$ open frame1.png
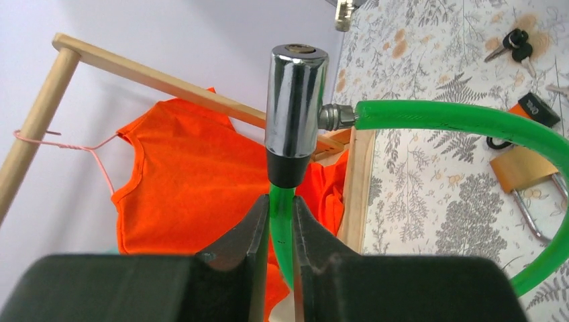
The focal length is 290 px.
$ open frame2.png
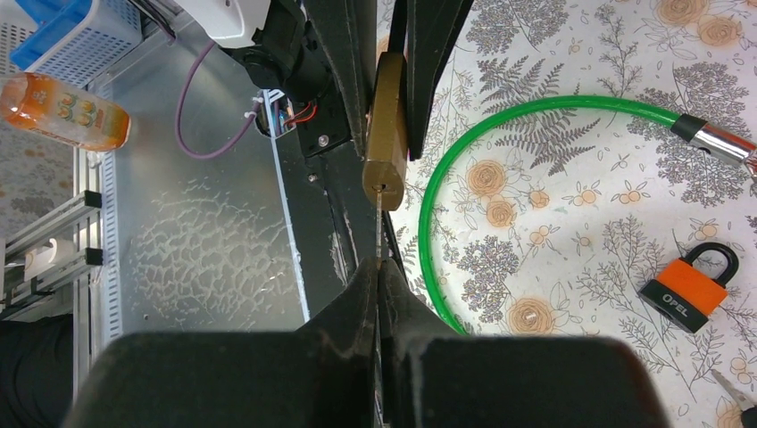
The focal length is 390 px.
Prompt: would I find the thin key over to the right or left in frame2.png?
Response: right

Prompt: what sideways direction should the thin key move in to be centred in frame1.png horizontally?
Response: left

